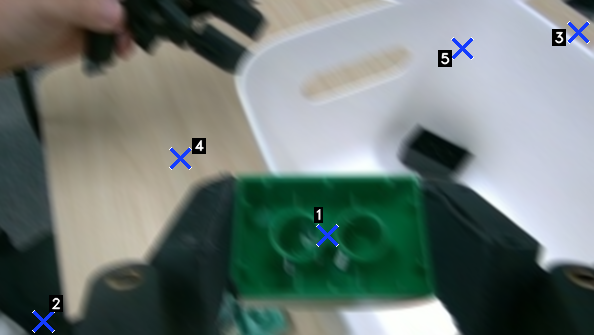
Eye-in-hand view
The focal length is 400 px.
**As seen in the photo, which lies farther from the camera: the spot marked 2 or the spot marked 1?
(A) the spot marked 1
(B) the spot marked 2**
B

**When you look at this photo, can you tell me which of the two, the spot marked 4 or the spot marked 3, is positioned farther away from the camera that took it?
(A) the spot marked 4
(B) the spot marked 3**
B

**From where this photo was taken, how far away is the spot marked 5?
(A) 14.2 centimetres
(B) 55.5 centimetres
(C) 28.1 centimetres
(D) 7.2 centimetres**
C

